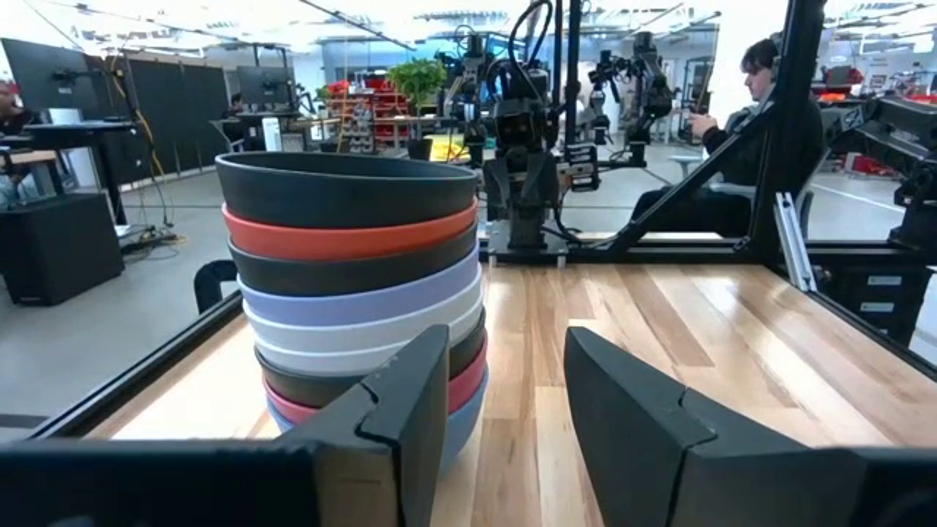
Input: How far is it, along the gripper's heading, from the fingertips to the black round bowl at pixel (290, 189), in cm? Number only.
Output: 12.2
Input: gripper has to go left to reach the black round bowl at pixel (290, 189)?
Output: Yep
